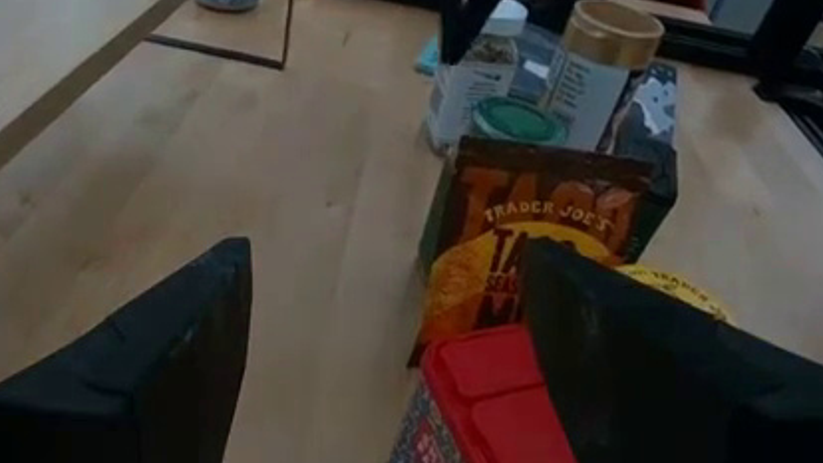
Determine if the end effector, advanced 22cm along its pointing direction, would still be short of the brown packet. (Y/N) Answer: N
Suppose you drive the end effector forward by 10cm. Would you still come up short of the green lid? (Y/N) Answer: Y
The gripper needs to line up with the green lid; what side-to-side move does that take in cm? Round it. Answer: right by 7
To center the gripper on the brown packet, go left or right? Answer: right
